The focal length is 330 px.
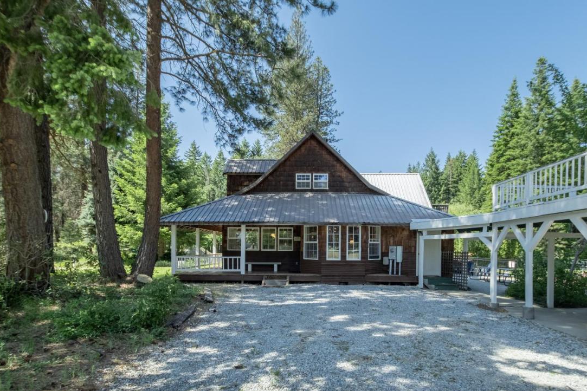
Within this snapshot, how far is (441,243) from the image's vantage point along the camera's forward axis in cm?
1547

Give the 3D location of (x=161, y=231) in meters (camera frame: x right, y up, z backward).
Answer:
(-9.47, -2.60, -23.25)

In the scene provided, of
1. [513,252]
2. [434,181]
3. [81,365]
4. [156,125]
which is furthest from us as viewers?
[434,181]

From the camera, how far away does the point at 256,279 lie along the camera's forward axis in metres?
13.9

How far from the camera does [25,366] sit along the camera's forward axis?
13.2 feet

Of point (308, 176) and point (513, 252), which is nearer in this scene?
point (308, 176)

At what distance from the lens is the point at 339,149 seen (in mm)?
35004

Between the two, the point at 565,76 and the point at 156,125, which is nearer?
the point at 156,125

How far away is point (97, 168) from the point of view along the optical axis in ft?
31.3

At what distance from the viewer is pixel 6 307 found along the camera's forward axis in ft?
19.2

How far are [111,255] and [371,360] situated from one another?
8046 mm

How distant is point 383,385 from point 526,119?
36.5 m

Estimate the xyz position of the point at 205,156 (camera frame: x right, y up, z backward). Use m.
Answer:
(-19.12, 8.46, -70.94)

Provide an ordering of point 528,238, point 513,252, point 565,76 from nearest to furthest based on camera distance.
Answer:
point 528,238
point 565,76
point 513,252

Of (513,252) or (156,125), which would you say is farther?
(513,252)

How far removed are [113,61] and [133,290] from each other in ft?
18.8

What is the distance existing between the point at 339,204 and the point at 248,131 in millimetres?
5641

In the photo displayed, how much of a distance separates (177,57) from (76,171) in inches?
216

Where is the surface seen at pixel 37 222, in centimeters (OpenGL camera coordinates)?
(-530, -56, -665)

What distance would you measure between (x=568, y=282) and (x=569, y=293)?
15.4 inches

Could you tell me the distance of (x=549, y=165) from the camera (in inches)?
288

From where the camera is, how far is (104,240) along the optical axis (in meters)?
9.44

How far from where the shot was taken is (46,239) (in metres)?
7.09
